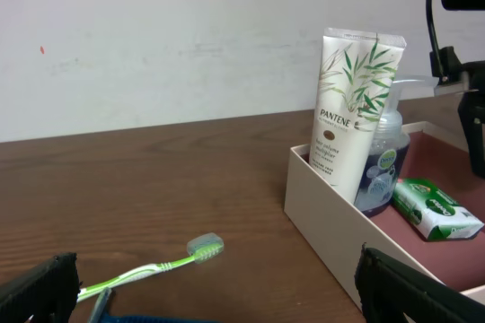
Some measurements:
<question>Of the two sideways gaps around the box near (336, 228), is the gap to the left border the smaller one?</question>
<answer>no</answer>
<question>Which side of centre, right or left, is the only one the bottle near (390, 144) is absent from?</question>
<answer>left</answer>
